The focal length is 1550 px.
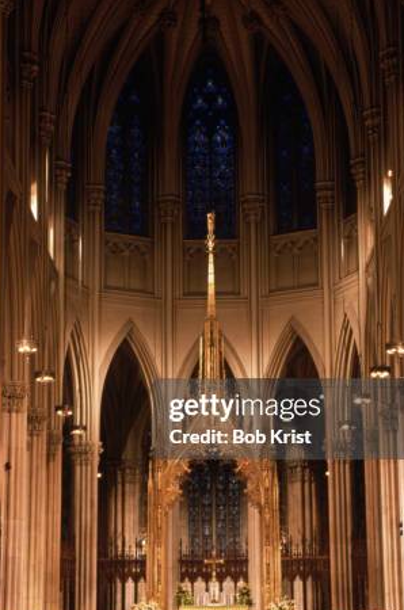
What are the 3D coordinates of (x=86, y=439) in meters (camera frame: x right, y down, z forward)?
(-3.54, 4.12, 47.49)

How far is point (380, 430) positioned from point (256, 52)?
1560 cm

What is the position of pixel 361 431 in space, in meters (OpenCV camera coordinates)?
(5.08, 4.04, 49.49)

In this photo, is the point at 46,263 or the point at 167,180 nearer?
the point at 46,263

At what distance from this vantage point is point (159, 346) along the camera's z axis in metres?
50.2

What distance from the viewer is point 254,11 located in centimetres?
4997

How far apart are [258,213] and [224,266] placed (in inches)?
82.9

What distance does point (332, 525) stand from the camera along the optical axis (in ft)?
156

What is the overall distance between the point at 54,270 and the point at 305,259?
9483 mm

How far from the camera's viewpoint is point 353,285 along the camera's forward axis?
47293 mm

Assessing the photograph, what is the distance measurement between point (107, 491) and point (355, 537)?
396 inches

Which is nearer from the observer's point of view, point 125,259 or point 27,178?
point 27,178

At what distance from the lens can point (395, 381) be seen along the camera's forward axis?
3942 cm

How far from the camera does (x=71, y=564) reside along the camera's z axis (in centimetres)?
4793

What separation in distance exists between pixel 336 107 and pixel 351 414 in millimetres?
9815

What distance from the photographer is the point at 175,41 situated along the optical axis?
5138cm

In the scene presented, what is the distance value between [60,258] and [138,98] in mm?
9133

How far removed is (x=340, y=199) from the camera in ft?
161

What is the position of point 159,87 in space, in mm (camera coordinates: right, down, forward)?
(-1437, -7318, 52129)

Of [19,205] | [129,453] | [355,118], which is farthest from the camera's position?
[129,453]

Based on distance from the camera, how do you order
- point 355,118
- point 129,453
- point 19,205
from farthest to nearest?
1. point 129,453
2. point 355,118
3. point 19,205

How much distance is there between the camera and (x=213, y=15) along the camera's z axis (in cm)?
5073
